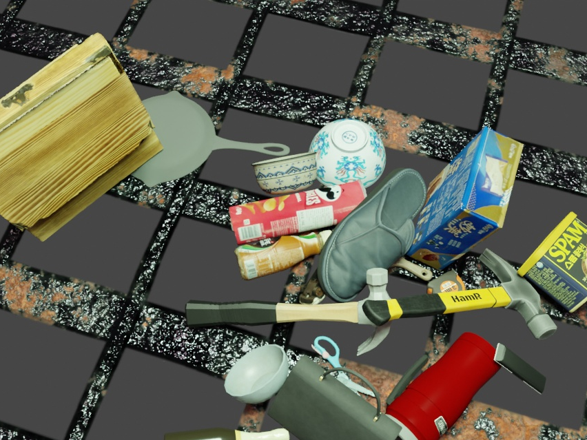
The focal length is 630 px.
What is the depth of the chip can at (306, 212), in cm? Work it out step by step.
Edges: (231, 227), (364, 199)
True size across the line of sight ≈ 23.3 cm
Size in the image = √((364 − 231)² + (227 − 199)²) = 136 px
Distance from the camera = focal length × true size ÷ size in the image = 630 × 23.3 ÷ 136 = 107.9 cm
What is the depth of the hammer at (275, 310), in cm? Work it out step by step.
Edges: (186, 323), (387, 286)
True size across the line of sight ≈ 32.1 cm
Size in the image = √((387 − 186)² + (323 − 286)²) = 204 px
Distance from the camera = focal length × true size ÷ size in the image = 630 × 32.1 ÷ 204 = 99.1 cm
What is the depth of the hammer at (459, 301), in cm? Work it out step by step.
Edges: (362, 307), (556, 325)
True size across the line of sight ≈ 29.8 cm
Size in the image = √((556 − 362)² + (325 − 307)²) = 195 px
Distance from the camera = focal length × true size ÷ size in the image = 630 × 29.8 ÷ 195 = 96.3 cm
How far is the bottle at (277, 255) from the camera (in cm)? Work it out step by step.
Edges: (235, 255), (331, 231)
True size across the line of sight ≈ 16.6 cm
Size in the image = √((331 − 235)² + (255 − 231)²) = 99 px
Distance from the camera = focal length × true size ÷ size in the image = 630 × 16.6 ÷ 99 = 105.6 cm
